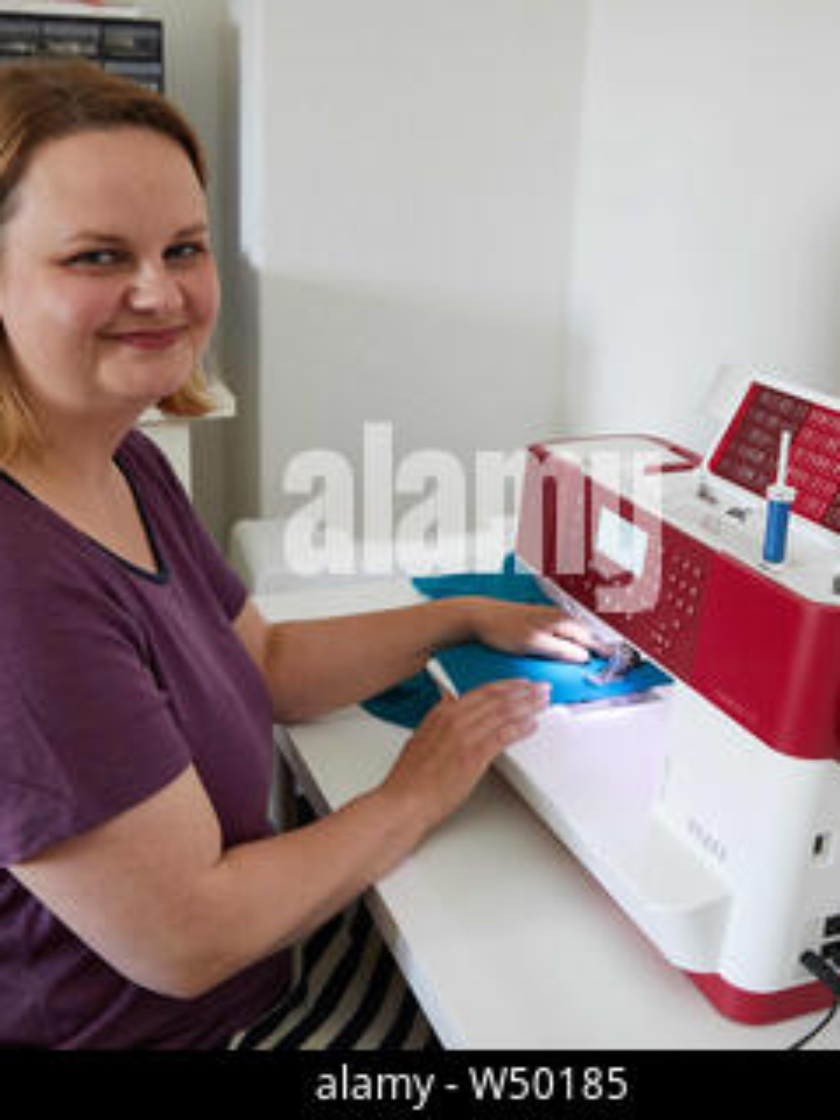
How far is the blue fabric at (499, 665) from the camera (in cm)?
131.2
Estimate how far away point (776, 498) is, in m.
0.935
